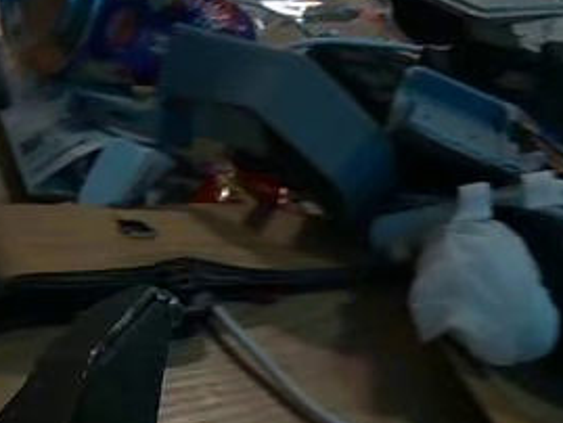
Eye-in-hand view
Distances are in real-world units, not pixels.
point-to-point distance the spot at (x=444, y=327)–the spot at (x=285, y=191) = 4.3in.
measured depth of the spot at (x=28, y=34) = 13.8in.
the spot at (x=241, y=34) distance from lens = 15.0in.
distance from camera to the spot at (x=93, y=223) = 11.1in.
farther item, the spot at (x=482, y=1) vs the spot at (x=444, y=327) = The spot at (x=482, y=1).
